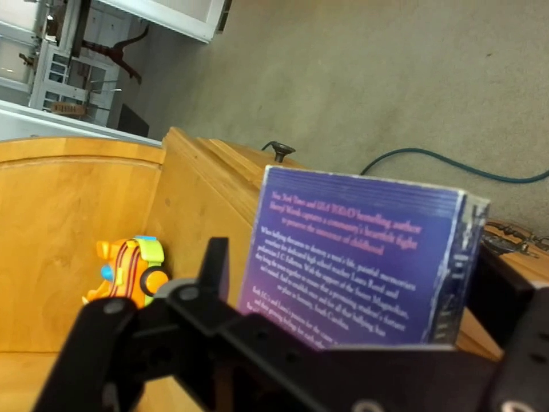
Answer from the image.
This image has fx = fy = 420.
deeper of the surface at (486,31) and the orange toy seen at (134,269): The surface at (486,31)
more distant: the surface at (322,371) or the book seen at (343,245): The book seen at (343,245)
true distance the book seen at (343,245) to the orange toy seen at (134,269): 28.4 centimeters
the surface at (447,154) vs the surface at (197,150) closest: The surface at (197,150)
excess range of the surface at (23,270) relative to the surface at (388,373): 37.9 centimeters
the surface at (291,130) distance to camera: 173.9 centimeters
